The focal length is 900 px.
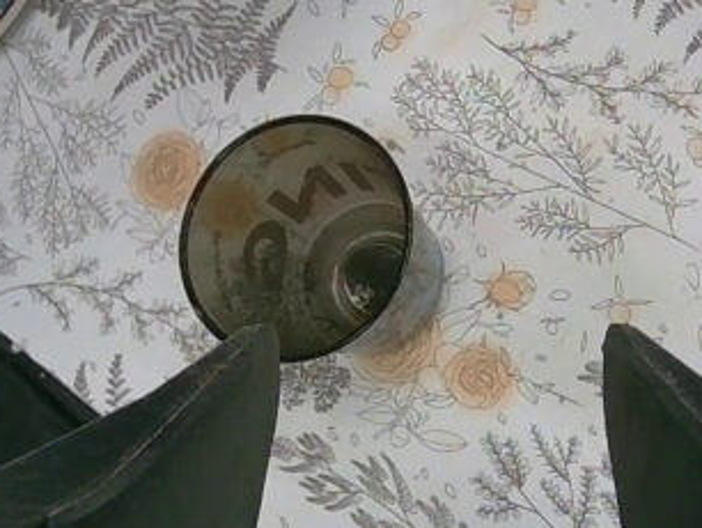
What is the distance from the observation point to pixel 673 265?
0.360 m

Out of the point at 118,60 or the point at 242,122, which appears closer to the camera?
the point at 242,122

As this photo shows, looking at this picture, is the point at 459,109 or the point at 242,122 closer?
the point at 459,109

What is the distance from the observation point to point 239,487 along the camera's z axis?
12.5 centimetres

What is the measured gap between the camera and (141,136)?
0.468m

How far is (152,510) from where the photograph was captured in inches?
3.55

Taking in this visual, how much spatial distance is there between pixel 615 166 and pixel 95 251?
0.258 m

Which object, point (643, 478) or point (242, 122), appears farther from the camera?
point (242, 122)

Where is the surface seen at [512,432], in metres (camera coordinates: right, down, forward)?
(0.067, 0.070, 0.371)

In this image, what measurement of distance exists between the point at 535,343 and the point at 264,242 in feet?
0.392

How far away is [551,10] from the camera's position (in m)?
0.400

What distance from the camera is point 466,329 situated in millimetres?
387

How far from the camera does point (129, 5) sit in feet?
1.598

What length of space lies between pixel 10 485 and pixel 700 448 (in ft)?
0.219

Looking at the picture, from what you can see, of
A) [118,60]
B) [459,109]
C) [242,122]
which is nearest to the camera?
[459,109]

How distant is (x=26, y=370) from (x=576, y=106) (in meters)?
0.298

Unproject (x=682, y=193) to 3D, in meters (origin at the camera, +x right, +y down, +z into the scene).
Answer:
(0.138, -0.029, 0.363)

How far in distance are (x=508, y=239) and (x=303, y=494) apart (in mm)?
142

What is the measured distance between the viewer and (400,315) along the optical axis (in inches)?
13.36

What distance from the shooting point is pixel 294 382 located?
412mm

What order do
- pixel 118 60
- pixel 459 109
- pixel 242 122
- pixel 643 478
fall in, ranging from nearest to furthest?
pixel 643 478, pixel 459 109, pixel 242 122, pixel 118 60

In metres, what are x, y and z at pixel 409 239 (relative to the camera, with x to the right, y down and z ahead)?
(0.021, -0.009, 0.314)

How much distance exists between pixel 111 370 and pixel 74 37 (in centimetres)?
18.2
